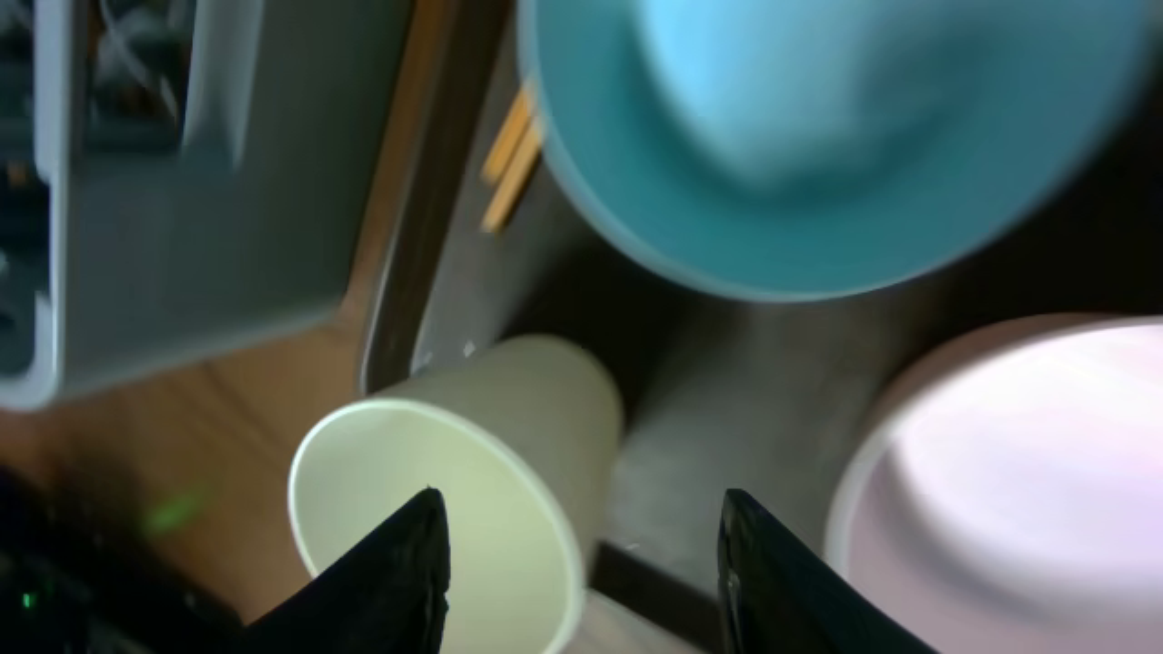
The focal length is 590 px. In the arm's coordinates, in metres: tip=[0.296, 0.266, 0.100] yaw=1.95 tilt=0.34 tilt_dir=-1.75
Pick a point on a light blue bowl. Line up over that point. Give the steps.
Light blue bowl: at (745, 246)
Spot straight below the gripper: (671, 352)
Error right in the image ≈ 0.021 m
Error up in the image ≈ 0.039 m
Image right, in the arm's axes = (cos(yaw), sin(yaw)) = (cos(1.95), sin(1.95)) = (-0.370, 0.929)
Image up, in the arm's axes = (-sin(yaw), cos(yaw)) = (-0.929, -0.370)
Move = error right × image right + error up × image up = 0.021 × (-0.370, 0.929) + 0.039 × (-0.929, -0.370) = (-0.044, 0.005) m
Target = tip + move = (0.296, 0.266) + (-0.044, 0.005) = (0.252, 0.271) m
Length of the move = √((-0.044)² + 0.005²) = 0.044 m
Lined up already (within 0.02 m)? 0.044 ≥ 0.02, so no
